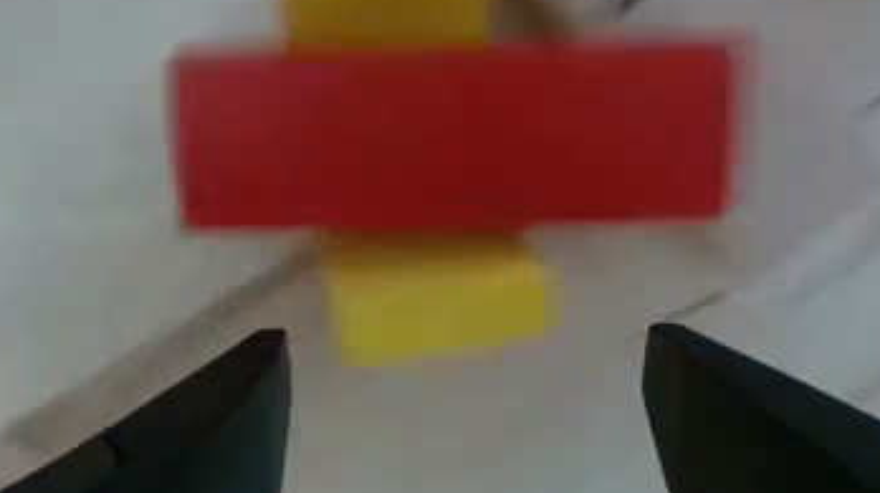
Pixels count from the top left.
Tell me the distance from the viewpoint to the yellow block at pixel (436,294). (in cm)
The yellow block at pixel (436,294) sits about 11.0cm away.
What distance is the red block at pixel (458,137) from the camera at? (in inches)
Looks like 4.1in.
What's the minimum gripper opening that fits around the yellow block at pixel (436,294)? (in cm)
About 1.5cm across.
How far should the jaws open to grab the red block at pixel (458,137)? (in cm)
About 2.3cm across.
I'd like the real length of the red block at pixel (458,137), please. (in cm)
I'd put the red block at pixel (458,137) at 7.4cm.
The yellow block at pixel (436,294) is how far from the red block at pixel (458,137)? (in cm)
They're about 2.1cm apart.
